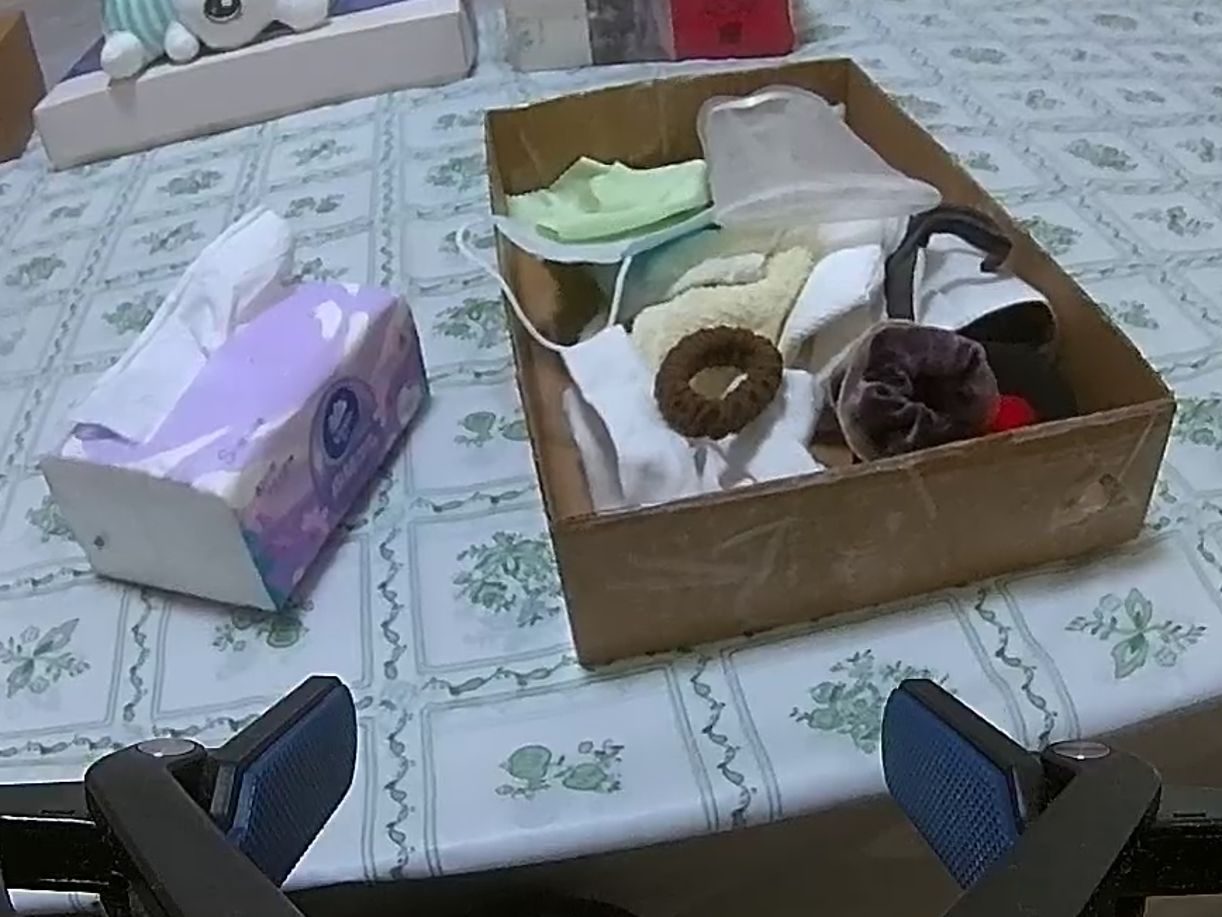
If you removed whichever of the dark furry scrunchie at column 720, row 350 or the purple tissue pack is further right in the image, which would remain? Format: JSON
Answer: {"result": "the purple tissue pack"}
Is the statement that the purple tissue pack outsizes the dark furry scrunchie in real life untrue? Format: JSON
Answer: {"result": "no"}
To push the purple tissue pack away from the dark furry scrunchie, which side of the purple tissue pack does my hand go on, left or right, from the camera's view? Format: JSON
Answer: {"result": "right"}
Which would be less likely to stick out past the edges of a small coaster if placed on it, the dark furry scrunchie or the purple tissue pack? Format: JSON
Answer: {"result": "the dark furry scrunchie"}
